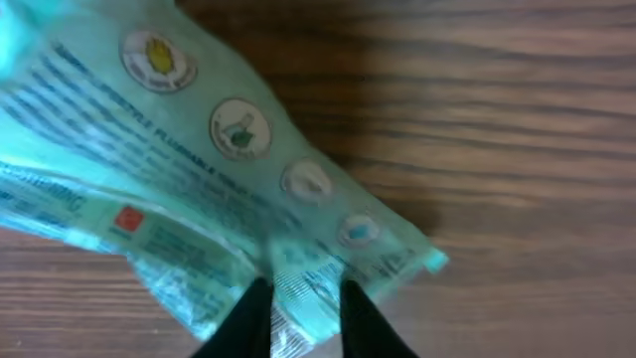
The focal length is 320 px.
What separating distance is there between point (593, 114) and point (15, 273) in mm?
204

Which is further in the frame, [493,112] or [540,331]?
[540,331]

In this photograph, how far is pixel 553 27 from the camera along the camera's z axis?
0.085 meters

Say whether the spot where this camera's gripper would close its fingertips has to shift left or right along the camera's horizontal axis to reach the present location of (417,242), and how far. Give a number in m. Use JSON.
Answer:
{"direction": "right", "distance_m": 0.035}

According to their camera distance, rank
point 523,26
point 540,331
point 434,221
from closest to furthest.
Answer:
point 523,26, point 434,221, point 540,331

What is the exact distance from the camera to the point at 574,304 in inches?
5.08

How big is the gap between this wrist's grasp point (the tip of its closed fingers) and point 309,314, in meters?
0.017

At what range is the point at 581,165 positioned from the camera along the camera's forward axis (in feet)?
0.336

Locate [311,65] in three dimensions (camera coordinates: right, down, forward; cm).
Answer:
(-0.1, -3.1, 8.9)

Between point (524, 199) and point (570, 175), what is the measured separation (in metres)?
0.016

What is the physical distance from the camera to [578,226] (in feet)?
0.370

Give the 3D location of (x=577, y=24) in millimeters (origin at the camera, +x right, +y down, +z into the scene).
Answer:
(70, -41, 85)

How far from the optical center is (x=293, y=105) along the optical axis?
0.093m

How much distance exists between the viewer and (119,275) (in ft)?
0.394

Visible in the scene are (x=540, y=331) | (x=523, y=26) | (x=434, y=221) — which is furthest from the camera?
(x=540, y=331)

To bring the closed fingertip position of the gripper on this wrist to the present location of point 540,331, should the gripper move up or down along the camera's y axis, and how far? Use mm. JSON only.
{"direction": "down", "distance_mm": 31}

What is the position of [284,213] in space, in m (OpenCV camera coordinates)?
(-0.009, 0.010, 0.093)

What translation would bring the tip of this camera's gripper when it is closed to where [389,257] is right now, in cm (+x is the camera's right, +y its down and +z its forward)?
(2.4, -0.9, 0.9)

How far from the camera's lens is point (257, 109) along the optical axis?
82mm

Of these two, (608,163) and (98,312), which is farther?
(98,312)

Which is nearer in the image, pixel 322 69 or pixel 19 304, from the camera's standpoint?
pixel 322 69

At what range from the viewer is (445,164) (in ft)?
0.334

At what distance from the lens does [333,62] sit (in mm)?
88

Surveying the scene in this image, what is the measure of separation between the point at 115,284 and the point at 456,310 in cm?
13.4

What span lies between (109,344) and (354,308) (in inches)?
4.80

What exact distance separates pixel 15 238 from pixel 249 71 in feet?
0.343

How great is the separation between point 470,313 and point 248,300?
9.9 centimetres
